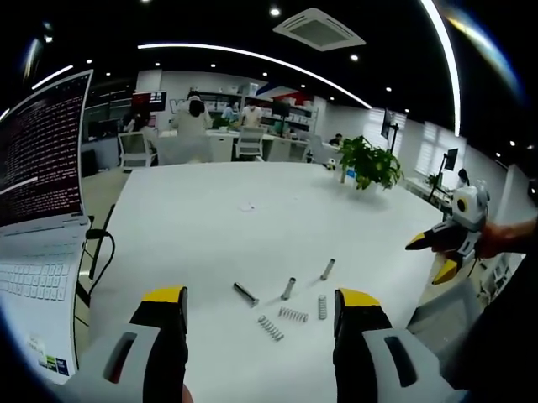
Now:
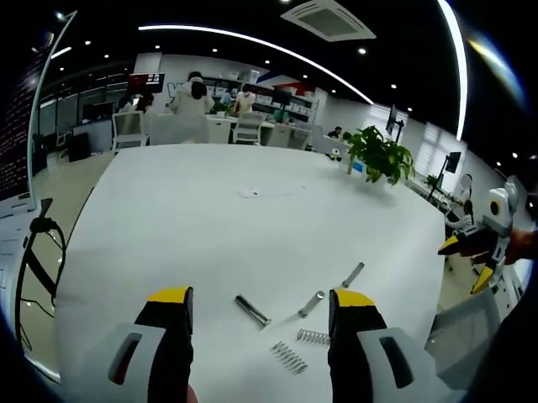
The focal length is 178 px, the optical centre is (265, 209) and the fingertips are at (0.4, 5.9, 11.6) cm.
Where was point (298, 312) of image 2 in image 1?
[281, 296]
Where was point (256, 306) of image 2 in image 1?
[248, 290]
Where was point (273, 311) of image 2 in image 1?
[261, 293]
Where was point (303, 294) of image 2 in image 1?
[285, 281]
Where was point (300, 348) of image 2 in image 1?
[280, 322]
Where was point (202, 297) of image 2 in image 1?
[208, 285]
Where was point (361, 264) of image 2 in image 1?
[332, 260]
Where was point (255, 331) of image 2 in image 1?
[247, 308]
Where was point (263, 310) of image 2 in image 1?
[254, 293]
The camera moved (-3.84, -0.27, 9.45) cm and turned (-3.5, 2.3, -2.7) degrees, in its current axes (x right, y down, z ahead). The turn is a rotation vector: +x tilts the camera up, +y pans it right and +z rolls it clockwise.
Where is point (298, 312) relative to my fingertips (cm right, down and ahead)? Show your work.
Same point in image 1: (281, 296)
Lens distortion: too large to triangulate
Estimated depth ≈ 22.5 cm
Right of the camera ≈ 4.9 cm
Down from the camera ≈ 15.0 cm
Offset = (right, down, depth) - fingertips = (4.9, 15.0, 22.5) - (0.4, 5.9, 11.6) = (4.5, 9.1, 10.9) cm
Would closing now pinch that exact spot? no
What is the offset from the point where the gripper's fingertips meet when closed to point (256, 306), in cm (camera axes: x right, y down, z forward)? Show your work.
Same point in image 1: (248, 290)
Lens distortion: too large to triangulate
Estimated depth ≈ 22.3 cm
Right of the camera ≈ -1.2 cm
Down from the camera ≈ 13.6 cm
Offset = (right, down, depth) - fingertips = (-1.2, 13.6, 22.3) - (0.4, 5.9, 11.6) = (-1.6, 7.7, 10.7) cm
Would closing now pinch that exact spot? no
